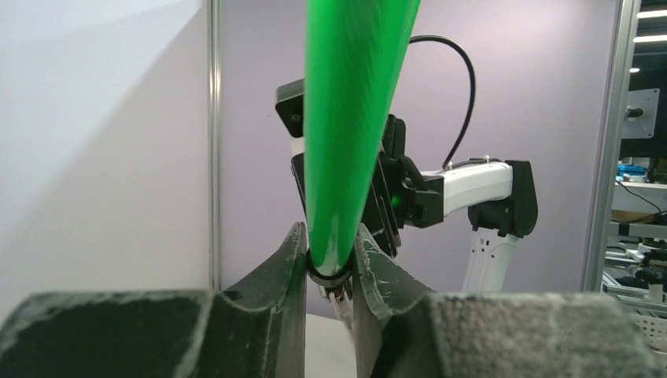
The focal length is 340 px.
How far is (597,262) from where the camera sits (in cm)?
75.4

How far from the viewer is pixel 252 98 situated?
3.343ft

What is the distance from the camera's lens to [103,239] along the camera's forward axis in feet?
2.482

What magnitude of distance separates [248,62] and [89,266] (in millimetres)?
674

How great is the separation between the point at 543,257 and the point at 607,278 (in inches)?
26.84

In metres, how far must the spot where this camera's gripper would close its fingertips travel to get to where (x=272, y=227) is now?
0.916

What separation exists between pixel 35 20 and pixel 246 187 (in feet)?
1.978

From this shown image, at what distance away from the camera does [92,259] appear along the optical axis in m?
0.738

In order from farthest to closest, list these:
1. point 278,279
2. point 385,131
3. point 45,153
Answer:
point 45,153 → point 385,131 → point 278,279

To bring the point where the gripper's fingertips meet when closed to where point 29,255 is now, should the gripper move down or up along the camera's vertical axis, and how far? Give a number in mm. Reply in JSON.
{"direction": "down", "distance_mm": 105}

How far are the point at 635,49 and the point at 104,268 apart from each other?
132.7cm

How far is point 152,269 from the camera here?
2.921 feet

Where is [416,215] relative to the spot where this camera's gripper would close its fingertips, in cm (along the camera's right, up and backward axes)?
(9.2, -1.0, -22.7)

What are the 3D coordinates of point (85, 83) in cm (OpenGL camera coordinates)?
(-51.5, 21.9, -69.0)

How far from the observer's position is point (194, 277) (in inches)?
40.87

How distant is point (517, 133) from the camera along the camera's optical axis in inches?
31.29

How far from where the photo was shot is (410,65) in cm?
85.8

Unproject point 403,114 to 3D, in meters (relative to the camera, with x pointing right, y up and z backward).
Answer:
(0.178, 0.196, -0.875)

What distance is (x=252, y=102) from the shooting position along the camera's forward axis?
102.0 centimetres

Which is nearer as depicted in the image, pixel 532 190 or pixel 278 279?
pixel 278 279

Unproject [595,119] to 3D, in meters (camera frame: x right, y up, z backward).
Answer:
(0.581, 0.158, -0.745)

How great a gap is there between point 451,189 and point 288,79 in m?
0.691

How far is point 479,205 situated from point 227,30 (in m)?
0.886

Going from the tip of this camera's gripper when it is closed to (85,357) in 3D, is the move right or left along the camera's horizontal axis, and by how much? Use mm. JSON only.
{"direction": "left", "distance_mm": 21}

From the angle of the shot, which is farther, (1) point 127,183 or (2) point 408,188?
(1) point 127,183

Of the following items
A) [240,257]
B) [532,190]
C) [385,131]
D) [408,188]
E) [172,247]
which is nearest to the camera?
[385,131]

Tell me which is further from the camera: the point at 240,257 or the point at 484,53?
the point at 240,257
